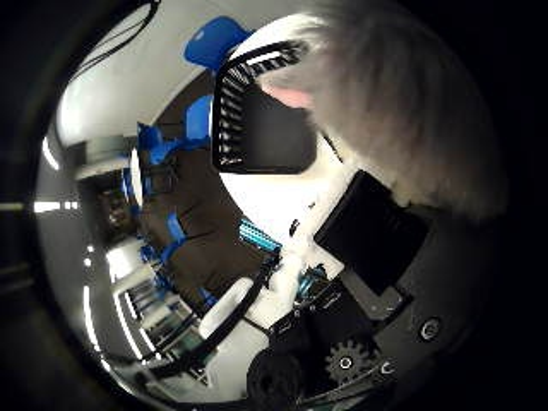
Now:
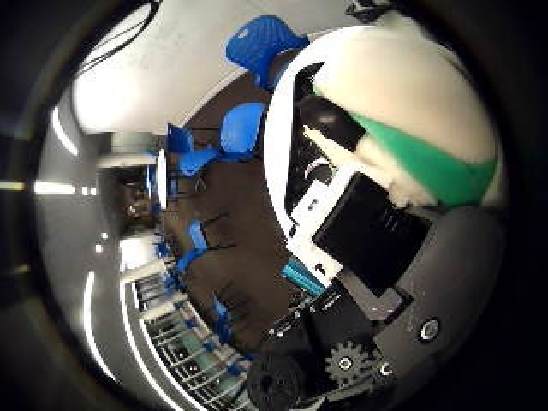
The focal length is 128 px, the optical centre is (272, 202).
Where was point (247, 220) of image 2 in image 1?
[219, 204]
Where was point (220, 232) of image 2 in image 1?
[195, 220]
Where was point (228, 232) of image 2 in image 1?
[204, 219]
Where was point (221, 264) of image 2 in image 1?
[203, 254]
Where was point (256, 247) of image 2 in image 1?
[230, 230]
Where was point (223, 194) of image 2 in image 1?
[194, 183]
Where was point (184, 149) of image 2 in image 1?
[153, 144]
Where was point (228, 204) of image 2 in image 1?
[200, 193]
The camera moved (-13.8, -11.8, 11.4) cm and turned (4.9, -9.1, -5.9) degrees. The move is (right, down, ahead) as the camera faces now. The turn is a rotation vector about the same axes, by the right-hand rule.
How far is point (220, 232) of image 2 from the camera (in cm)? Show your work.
Same point in image 1: (195, 220)
Lens distortion: too large to triangulate
Estimated depth: about 218.4 cm
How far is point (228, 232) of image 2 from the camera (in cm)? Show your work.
Same point in image 1: (204, 219)
Lens distortion: small
Without the rotation = (204, 219) rotated by (-4.9, 9.1, 5.9) degrees = (226, 223)
Parallax in y = 223 - 232 = -9 px, too small to triangulate
Estimated depth: about 204.5 cm
